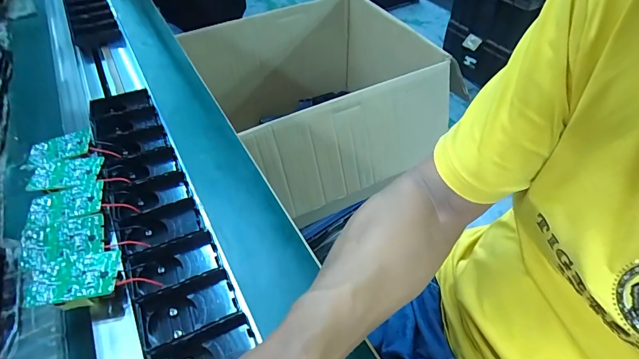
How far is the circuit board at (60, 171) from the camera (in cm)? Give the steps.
Edges: (28, 180), (101, 167)
True size ≈ 7.3 cm
Size in pixels = √((101 − 28)² + (180 − 167)²) = 74 px
Focal length ≈ 360 px
Depth = focal length × true size ÷ size in pixels = 360 × 7.3 ÷ 74 = 35.5 cm
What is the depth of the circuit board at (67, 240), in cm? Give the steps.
Edges: (20, 250), (104, 234)
True size ≈ 7.1 cm
Size in pixels = √((104 − 20)² + (250 − 234)²) = 86 px
Depth = focal length × true size ÷ size in pixels = 360 × 7.1 ÷ 86 = 29.7 cm
